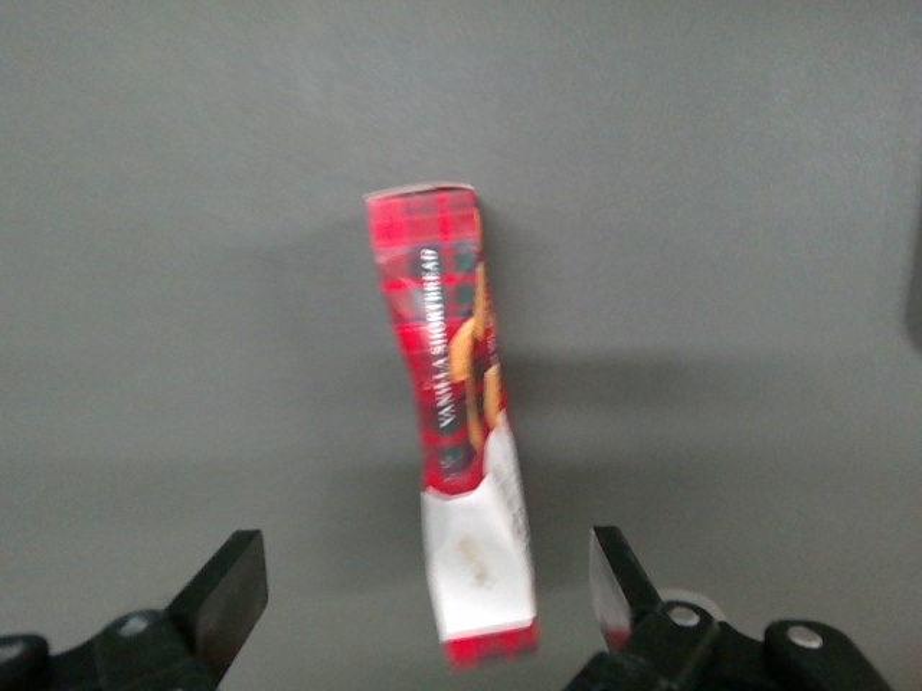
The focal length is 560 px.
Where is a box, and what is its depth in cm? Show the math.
Location: (450, 375)
Opposite edges: (418, 186), (497, 656)
Span in the image = sqrt((497 - 418)**2 + (656 - 186)**2) = 477 px
Real span ~ 20.7 cm
Depth = focal length * real span / span in the image = 560 * 20.7 / 477 = 24.3 cm
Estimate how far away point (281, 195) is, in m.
0.298
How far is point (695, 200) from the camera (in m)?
0.304
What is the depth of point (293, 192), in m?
0.298
